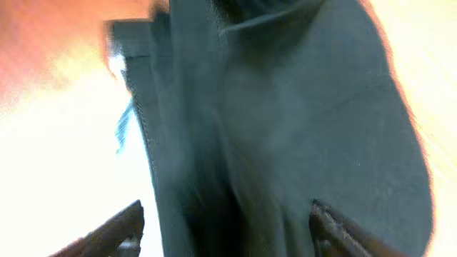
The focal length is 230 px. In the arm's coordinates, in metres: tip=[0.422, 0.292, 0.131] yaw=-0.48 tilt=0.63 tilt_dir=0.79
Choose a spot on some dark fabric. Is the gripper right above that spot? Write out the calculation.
Dark fabric: at (278, 130)
Where the gripper would land: (197, 181)
Offset right in the picture ≈ 0.090 m
Offset up in the picture ≈ 0.056 m
Picture right, in the arm's axes = (cos(yaw), sin(yaw)) = (cos(-0.48), sin(-0.48)) = (0.887, -0.462)
Picture up, in the arm's axes = (-sin(yaw), cos(yaw)) = (0.462, 0.887)
Move = offset right * picture right + offset up * picture up = 0.090 * (0.887, -0.462) + 0.056 * (0.462, 0.887) = (0.106, 0.008) m
Target = tip + move = (0.422, 0.292) + (0.106, 0.008) = (0.528, 0.300) m
Length of the move = sqrt(0.106^2 + 0.008^2) = 0.106 m
Lined up (within 0.02 m)? 0.106 >= 0.02, so no
